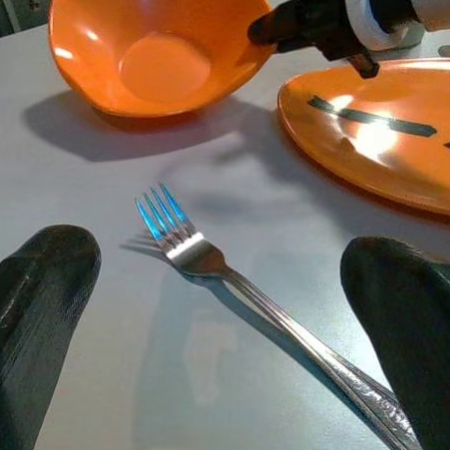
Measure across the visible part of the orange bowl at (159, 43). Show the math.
Actual size ≈ 17.5 cm
Endpoints: (50, 43), (250, 43)
Apparent size = 250 - 50 = 200 px
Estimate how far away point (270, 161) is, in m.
0.295
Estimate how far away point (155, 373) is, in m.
0.182
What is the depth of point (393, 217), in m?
0.240
